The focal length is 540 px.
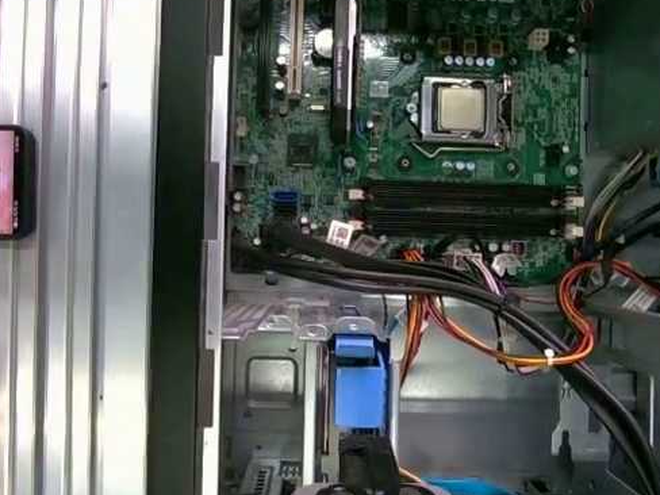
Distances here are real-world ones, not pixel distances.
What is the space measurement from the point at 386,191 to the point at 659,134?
16.8 cm

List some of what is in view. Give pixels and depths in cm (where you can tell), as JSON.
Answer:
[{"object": "cage", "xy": [260, 387], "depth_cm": 37.9}, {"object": "cables", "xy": [497, 349]}]

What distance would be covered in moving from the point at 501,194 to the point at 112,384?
1.002 feet

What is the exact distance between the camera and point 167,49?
8.35 inches

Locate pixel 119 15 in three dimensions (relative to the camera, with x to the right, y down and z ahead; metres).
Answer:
(-0.152, -0.168, 0.385)

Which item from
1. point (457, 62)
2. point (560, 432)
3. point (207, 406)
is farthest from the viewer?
point (457, 62)

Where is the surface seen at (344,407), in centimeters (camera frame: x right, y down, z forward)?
(0.6, 6.9, 22.9)

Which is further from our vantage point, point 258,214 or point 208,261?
point 258,214

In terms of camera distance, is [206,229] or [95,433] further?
[95,433]

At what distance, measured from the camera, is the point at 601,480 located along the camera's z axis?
13.37 inches

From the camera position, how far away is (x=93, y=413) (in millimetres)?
384

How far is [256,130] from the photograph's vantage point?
367mm

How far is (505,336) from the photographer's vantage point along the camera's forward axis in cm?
31.9

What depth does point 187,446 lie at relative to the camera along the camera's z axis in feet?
0.690

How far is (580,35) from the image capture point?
0.377 meters

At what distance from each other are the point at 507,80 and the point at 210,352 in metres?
0.280

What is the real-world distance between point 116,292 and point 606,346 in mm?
332

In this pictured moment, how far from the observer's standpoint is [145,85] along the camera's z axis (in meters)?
0.385
